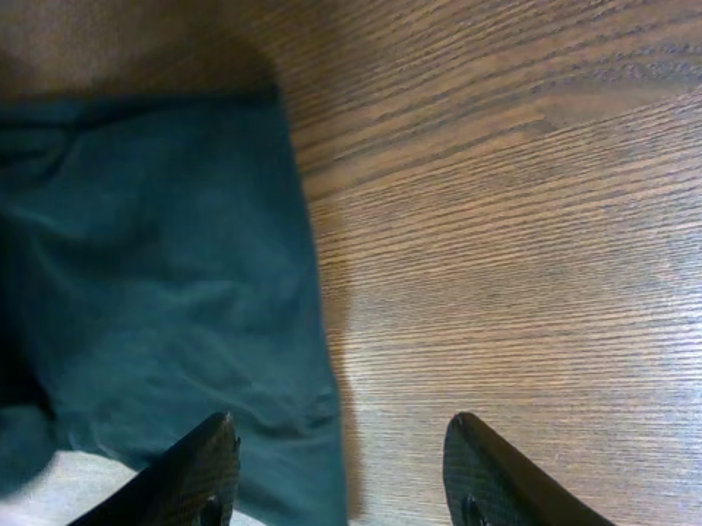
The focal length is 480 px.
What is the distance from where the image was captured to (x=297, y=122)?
0.598 ft

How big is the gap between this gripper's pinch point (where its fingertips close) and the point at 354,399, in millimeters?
139

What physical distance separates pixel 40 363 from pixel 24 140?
0.469ft

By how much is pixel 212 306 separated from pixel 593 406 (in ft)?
0.551

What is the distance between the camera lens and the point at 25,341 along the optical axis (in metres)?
0.291

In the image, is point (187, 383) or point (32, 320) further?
point (32, 320)

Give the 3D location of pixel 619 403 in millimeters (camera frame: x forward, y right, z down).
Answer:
(178, 100, 53)

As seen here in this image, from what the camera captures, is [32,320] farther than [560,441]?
Yes

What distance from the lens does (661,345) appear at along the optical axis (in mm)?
163

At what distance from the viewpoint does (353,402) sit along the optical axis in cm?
23.2

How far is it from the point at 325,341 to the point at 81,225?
0.451 ft

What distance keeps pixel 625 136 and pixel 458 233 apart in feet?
0.197

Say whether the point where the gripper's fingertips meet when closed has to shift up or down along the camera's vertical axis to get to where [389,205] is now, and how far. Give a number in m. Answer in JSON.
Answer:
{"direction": "up", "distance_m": 0.057}

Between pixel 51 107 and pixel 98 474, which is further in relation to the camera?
pixel 98 474

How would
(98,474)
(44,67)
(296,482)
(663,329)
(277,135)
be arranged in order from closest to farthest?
1. (663,329)
2. (277,135)
3. (44,67)
4. (296,482)
5. (98,474)

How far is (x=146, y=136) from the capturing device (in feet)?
0.663

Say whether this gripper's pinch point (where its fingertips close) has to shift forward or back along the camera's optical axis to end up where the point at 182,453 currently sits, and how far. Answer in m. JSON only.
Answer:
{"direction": "back", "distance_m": 0.022}

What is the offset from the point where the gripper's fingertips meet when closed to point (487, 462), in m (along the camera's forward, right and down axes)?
(-0.024, 0.023, -0.005)

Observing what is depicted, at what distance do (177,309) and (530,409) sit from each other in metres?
0.168

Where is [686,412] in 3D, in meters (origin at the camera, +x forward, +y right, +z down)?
(0.170, 0.119, 0.053)

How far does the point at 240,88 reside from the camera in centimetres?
18.6

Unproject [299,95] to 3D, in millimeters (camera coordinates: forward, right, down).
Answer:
(178, -20, -63)

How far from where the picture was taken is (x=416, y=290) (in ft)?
0.630

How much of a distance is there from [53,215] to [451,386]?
0.215 meters

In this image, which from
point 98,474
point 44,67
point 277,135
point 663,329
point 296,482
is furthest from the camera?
point 98,474

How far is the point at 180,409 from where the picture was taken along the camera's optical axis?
10.65 inches

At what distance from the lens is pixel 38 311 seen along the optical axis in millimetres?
276
